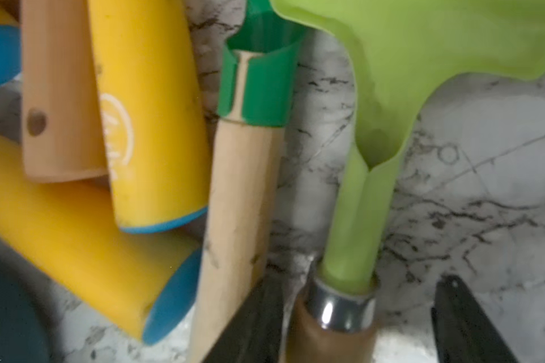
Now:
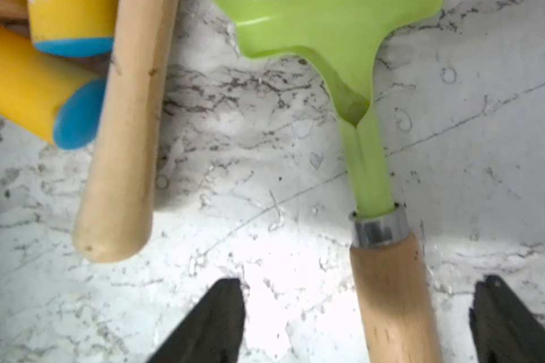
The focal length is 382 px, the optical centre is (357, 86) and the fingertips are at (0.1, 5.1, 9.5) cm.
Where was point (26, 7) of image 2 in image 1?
[109, 181]
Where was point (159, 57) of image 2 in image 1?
[262, 237]
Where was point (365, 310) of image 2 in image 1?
out of view
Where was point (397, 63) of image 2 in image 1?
out of view
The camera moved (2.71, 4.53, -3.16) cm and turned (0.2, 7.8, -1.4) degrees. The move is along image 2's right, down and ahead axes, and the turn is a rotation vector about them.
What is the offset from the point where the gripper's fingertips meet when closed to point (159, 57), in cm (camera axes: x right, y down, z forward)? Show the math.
In image 1: (262, 237)
Lens distortion: small
With the camera's turn undone = (262, 237) rotated by (-0.2, -7.8, 1.4) degrees = (200, 242)
Disparity in y = 242 − 57 = 185 px
Pixels from centre = 242 − 86 = 156 px
Depth = (focal length × move down − pixels from centre × move ahead) ÷ disparity = (382 × 4.53 − 156 × (-3.16)) ÷ 185 = (1730.46 − (-492.96)) ÷ 185 = 2223.42 ÷ 185 = 12.0 cm
Right of the camera = (x − centre x) × depth ÷ focal length = (159 − 357) × 12.0 ÷ 382 = -6.2 cm
Down from the camera = (y − centre y) × depth ÷ focal length = (57 − 86) × 12.0 ÷ 382 = -0.9 cm
Offset = (right, down, depth) − fingertips = (-6.2, -0.9, 12.0) − (0.1, 5.1, 9.5) = (-6.3, -6.0, 2.5) cm
Would the fingertips close on that exact spot? no
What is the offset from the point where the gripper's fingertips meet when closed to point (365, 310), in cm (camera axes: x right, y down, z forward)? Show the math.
In image 1: out of view, so can't triangulate
Depth by eye ≈ 12.4 cm
Right of the camera ≈ 0.3 cm
Down from the camera ≈ 6.8 cm
Offset = (right, down, depth) − fingertips = (0.3, 6.8, 12.4) − (0.1, 5.1, 9.5) = (0.2, 1.7, 2.9) cm
Would the fingertips close on that exact spot? no
